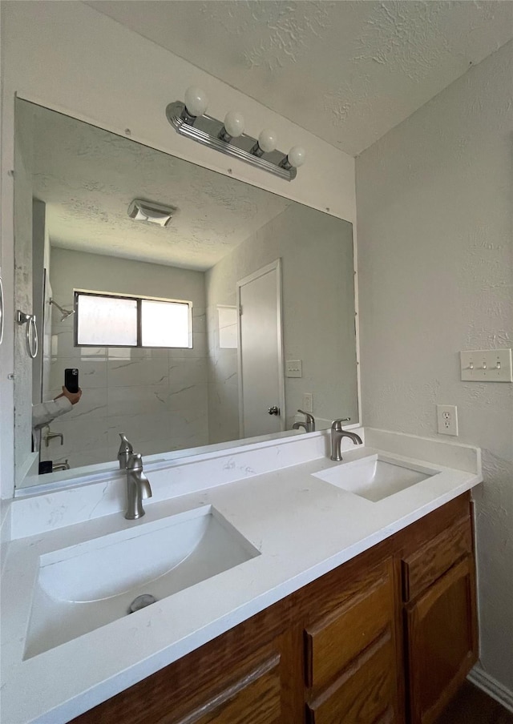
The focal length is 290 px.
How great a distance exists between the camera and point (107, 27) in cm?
94

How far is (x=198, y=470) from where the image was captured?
1037mm

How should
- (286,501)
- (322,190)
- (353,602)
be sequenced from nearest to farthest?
(353,602)
(286,501)
(322,190)

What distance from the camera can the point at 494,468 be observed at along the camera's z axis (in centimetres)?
108

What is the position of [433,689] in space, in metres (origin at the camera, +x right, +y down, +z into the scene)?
(0.58, 1.07, 0.96)

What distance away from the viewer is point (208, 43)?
3.36 ft

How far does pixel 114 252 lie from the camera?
3.53 feet

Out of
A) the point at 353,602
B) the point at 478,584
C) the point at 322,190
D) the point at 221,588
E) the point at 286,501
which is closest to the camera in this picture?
the point at 221,588

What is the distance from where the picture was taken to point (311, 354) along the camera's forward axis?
4.98 ft

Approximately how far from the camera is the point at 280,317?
4.87 feet

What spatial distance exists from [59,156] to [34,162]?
8cm

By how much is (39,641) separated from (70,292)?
0.89 m

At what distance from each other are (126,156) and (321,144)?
97 cm

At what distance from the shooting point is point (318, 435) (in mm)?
1369

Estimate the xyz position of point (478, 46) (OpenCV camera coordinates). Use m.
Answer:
(0.79, -1.13, 1.04)

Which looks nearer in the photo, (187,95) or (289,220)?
(187,95)

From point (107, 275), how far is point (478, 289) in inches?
54.0

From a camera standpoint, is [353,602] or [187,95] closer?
[353,602]

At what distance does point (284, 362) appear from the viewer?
4.86 ft

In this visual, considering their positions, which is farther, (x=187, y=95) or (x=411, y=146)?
(x=411, y=146)

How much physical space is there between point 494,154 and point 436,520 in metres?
1.31

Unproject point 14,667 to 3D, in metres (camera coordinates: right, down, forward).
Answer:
(-0.35, 0.45, 0.43)

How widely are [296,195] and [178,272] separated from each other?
0.68 m
